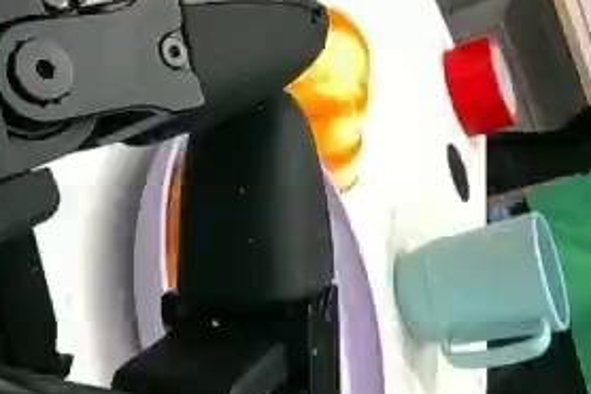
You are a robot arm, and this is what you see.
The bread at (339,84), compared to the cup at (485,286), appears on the left side in the image.
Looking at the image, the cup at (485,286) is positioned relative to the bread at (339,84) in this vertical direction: down.
